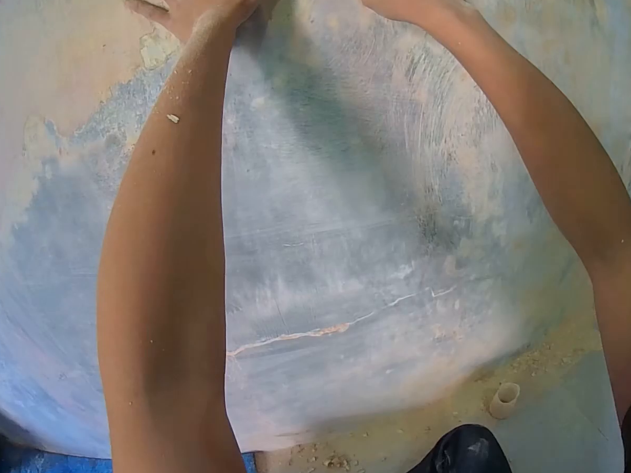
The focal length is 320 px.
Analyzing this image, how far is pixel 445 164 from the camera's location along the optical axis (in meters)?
0.413

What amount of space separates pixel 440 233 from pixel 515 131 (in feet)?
0.857

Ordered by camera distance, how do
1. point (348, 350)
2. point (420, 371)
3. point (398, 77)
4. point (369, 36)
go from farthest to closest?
point (420, 371) > point (348, 350) > point (398, 77) > point (369, 36)

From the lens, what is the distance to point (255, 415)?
2.022 feet

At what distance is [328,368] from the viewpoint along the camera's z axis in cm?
57.5

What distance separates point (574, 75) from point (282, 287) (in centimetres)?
61.7

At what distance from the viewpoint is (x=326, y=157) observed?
14.93 inches

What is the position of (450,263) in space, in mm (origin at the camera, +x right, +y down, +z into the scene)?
(225, 47, 507)

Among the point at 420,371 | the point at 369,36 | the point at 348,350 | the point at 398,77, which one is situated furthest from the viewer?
the point at 420,371

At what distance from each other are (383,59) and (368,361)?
1.705 feet

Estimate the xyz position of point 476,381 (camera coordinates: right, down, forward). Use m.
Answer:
(0.431, 0.412, 0.748)

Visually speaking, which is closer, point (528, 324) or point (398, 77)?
point (398, 77)

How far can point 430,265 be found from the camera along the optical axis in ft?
1.637

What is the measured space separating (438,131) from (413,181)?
0.076 meters

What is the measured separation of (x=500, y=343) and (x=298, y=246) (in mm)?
623

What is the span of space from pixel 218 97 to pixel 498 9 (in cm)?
38.9

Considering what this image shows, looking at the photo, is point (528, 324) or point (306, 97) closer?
point (306, 97)

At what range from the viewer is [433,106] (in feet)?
1.210

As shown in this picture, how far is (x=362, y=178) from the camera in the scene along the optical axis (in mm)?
400

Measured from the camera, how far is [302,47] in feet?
1.009

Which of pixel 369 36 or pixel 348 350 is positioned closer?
pixel 369 36

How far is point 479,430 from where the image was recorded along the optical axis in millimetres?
515

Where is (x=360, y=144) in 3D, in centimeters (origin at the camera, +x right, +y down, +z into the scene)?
(5.4, -11.2, 37.8)
